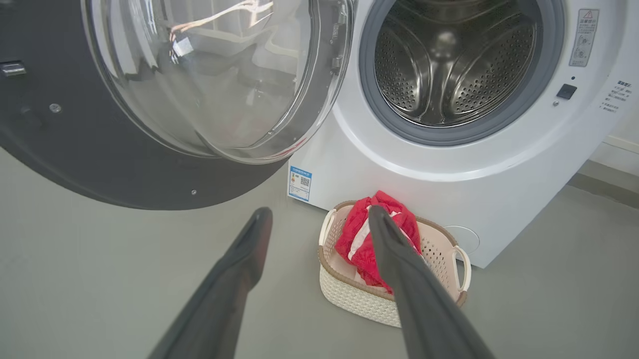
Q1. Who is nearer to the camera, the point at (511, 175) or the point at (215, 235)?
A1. The point at (511, 175)

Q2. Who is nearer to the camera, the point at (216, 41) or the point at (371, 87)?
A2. The point at (216, 41)

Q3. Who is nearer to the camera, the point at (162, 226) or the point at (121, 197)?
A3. The point at (121, 197)

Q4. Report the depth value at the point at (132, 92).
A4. 0.217 metres

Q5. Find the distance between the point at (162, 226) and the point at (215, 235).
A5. 0.142 metres

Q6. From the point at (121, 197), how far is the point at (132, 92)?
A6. 0.116 metres

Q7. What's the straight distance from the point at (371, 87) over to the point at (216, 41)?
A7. 0.331 metres

